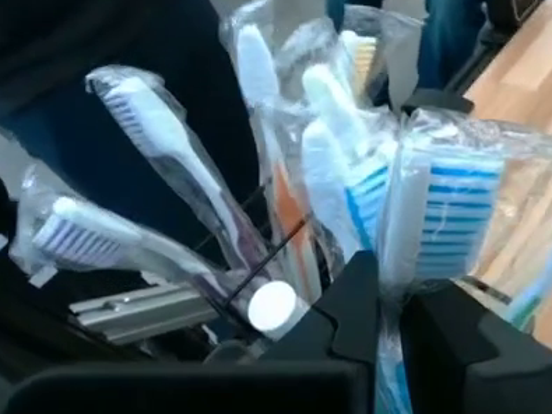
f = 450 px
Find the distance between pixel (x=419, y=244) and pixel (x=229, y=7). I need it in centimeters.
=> The distance is about 316.5 cm.
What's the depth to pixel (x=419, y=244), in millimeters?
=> Looks like 80 mm.
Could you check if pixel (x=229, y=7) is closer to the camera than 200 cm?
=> No.
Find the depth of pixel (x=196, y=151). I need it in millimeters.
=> Somewhere near 179 mm.
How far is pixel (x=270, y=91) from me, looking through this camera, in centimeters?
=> Looks like 16.5 cm.
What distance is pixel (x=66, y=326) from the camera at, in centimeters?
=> About 19.2 cm from the camera.
